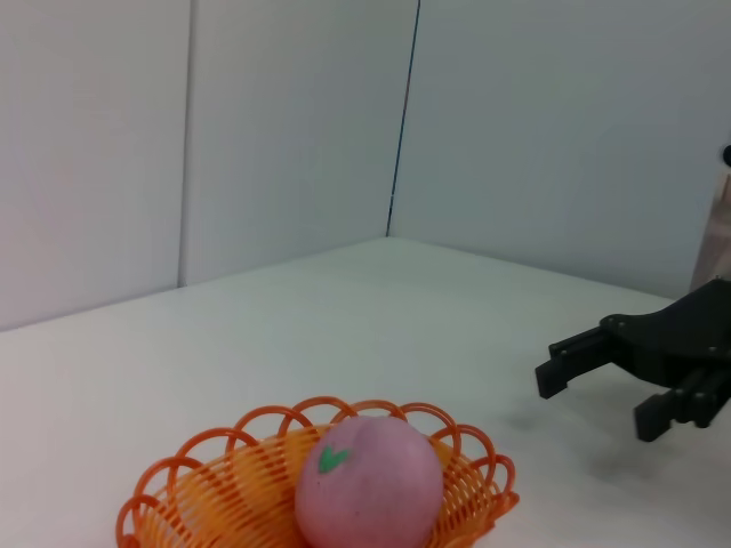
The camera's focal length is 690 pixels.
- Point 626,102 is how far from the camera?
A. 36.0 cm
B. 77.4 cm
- B. 77.4 cm
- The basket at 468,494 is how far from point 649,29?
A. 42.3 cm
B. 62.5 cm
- B. 62.5 cm
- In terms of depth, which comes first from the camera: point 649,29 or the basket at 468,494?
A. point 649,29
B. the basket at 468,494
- B. the basket at 468,494
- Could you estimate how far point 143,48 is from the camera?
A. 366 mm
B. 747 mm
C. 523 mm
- C. 523 mm
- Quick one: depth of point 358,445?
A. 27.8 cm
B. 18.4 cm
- A. 27.8 cm
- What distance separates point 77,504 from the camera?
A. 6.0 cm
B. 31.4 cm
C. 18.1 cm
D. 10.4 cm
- B. 31.4 cm
